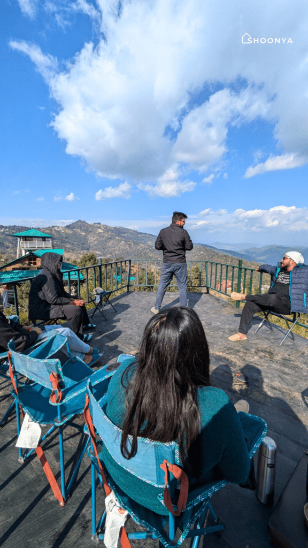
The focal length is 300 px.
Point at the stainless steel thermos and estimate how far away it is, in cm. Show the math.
Pixel: (266, 471)
Edges: (266, 505), (267, 436)
Size in pixels = √((267 - 266)² + (505 - 436)²) = 69 px
Real size ≈ 29.7 cm
Distance = focal length × real size / size in pixels = 300 × 29.7 / 69 = 129.1 cm
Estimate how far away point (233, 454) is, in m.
0.88
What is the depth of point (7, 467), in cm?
142.6
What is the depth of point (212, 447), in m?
0.85
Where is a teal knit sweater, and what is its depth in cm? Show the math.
Pixel: (202, 455)
Edges: (102, 446), (246, 448)
Size in pixels = √((246 - 102)² + (448 - 446)²) = 144 px
Real size ≈ 42.4 cm
Distance = focal length × real size / size in pixels = 300 × 42.4 / 144 = 88.3 cm
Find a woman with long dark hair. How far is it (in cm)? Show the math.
Pixel: (175, 406)
Edges: (158, 313), (190, 487)
Size in pixels = √((190 - 158)² + (487 - 313)²) = 177 px
Real size ≈ 52.0 cm
Distance = focal length × real size / size in pixels = 300 × 52.0 / 177 = 88.1 cm
